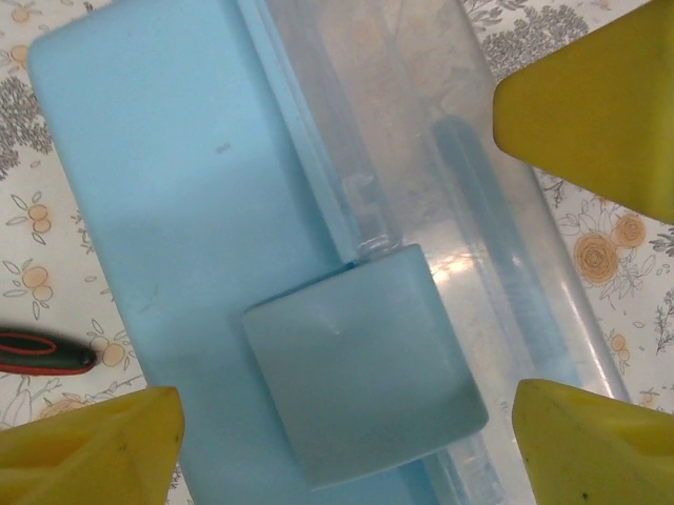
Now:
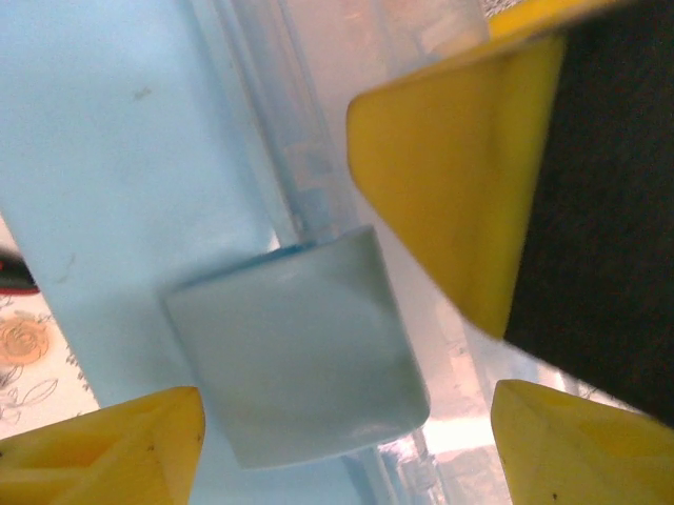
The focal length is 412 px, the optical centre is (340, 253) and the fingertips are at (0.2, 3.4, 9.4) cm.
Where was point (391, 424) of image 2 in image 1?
[450, 429]
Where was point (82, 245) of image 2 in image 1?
[164, 277]
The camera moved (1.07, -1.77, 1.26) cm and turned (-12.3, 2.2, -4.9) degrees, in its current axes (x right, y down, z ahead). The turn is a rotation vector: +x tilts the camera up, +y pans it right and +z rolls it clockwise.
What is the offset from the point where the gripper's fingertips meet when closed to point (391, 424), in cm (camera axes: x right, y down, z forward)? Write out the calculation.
In image 1: (450, 429)
Lens distortion: small
With the camera's turn undone = (450, 429) rotated by (12.3, -2.2, 4.9) degrees = (416, 338)
Disparity in y = 338 - 424 = -86 px
Pixels from centre = 338 - 253 = 85 px
Depth = (focal length * move down - pixels from centre * move ahead) / disparity = (412 * (-1.77) - 85 * 1.26) / (-86) = (-729.24 - 107.1) / (-86) = -836.34 / (-86) = 9.7 cm
Right of the camera = (x - centre x) * depth / focal length = (391 - 340) * 9.7 / 412 = 1.2 cm
Down from the camera = (y - centre y) * depth / focal length = (424 - 253) * 9.7 / 412 = 4.0 cm
From the fingertips = (right, down, depth) - fingertips = (1.2, 4.0, 9.7) - (0.2, 3.4, 9.4) = (1.0, 0.6, 0.3) cm
If I closed now, would that point be between the fingertips? yes
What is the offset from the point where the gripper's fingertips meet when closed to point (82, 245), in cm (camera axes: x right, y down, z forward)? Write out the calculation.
In image 1: (164, 277)
Lens distortion: small
With the camera's turn undone = (164, 277) rotated by (12.3, -2.2, 4.9) degrees = (145, 171)
Disparity in y = 171 - 245 = -74 px
Pixels from centre = 171 - 253 = -82 px
Depth = (focal length * move down - pixels from centre * move ahead) / disparity = (412 * (-1.77) - (-82) * 1.26) / (-74) = (-729.24 - (-103.32)) / (-74) = -625.92 / (-74) = 8.5 cm
Right of the camera = (x - centre x) * depth / focal length = (82 - 340) * 8.5 / 412 = -5.3 cm
Down from the camera = (y - centre y) * depth / focal length = (245 - 253) * 8.5 / 412 = -0.2 cm
From the fingertips = (right, down, depth) - fingertips = (-5.3, -0.2, 8.5) - (0.2, 3.4, 9.4) = (-5.5, -3.6, -0.9) cm
If I closed now, would that point be between the fingertips? no
